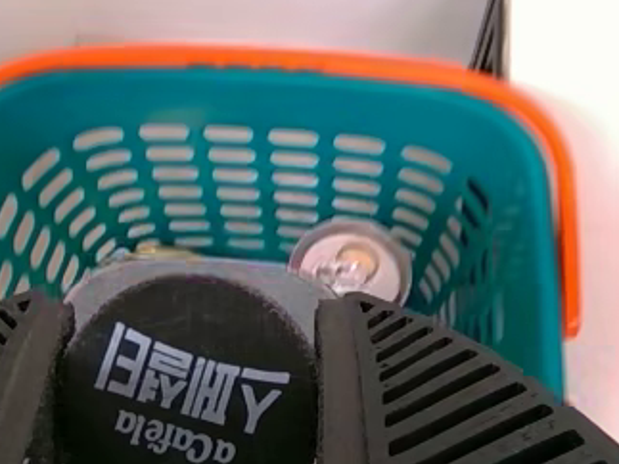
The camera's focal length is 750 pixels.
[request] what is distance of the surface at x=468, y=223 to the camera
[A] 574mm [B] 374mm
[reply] B
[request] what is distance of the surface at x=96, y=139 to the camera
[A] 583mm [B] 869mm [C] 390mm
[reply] C
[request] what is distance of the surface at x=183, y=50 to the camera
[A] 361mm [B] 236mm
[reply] A
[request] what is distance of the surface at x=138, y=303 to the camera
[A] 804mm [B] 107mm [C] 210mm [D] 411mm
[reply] B
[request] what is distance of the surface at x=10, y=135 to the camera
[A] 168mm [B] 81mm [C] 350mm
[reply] C
